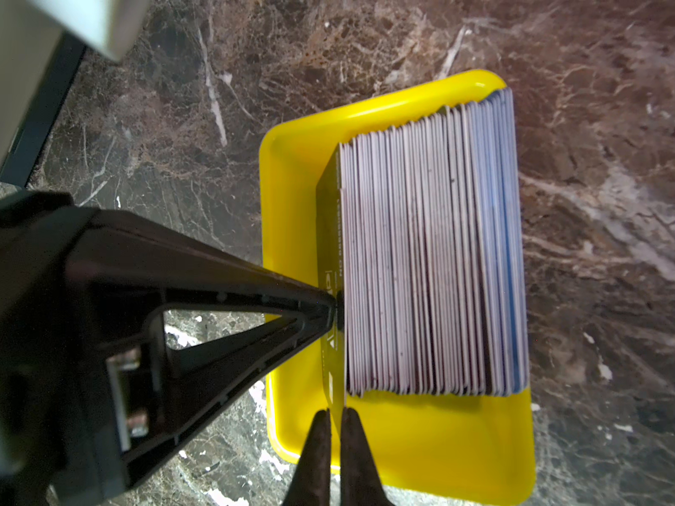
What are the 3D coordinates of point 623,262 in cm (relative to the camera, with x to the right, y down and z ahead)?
(11.2, 0.4, 11.2)

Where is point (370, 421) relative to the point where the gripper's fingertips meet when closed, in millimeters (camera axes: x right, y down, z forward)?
(16, 14, 27)

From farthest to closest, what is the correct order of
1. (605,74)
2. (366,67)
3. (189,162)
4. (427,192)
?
(189,162)
(366,67)
(605,74)
(427,192)

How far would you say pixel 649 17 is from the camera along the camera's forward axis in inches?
4.53

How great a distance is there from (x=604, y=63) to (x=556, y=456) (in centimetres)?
15.1

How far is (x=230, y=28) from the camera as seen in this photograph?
191 millimetres

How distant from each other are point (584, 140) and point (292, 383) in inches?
6.18

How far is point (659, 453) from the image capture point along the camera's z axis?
105 millimetres

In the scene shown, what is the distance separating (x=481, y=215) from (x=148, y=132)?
238mm

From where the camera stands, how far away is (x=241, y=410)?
170 millimetres

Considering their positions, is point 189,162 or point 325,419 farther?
point 189,162

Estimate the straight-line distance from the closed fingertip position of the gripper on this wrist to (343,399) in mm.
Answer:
14

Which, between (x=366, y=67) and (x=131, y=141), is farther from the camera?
(x=131, y=141)

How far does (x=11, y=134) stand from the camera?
6.2cm

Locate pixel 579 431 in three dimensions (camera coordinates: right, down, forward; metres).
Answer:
(0.098, 0.068, 0.113)

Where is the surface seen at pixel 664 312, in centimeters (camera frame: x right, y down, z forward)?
(12.3, 2.1, 10.7)

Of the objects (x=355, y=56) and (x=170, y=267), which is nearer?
(x=170, y=267)

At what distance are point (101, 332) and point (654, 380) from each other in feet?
0.587

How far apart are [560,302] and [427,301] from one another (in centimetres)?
6.9

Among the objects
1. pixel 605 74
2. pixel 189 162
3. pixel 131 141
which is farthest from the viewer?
pixel 131 141

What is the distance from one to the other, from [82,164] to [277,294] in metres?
0.263

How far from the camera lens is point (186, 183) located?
0.198m

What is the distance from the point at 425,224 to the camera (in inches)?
3.69

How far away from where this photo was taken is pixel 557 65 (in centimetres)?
12.5

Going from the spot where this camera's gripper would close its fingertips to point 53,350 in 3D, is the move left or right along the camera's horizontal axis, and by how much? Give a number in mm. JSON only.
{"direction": "left", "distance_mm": 51}

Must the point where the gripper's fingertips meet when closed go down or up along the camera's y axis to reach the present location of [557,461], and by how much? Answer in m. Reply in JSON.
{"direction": "down", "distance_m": 0.027}

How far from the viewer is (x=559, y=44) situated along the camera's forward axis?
0.409 ft
